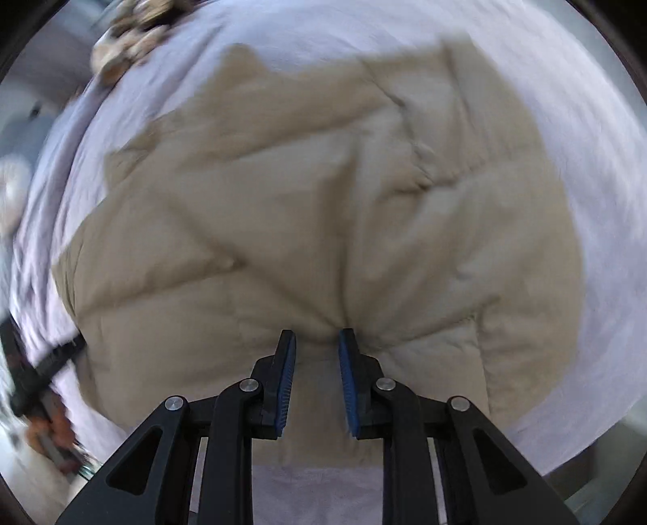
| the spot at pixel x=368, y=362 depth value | 0.104 meters |
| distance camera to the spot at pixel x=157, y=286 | 0.159 meters |
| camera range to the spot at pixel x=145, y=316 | 0.153 meters |
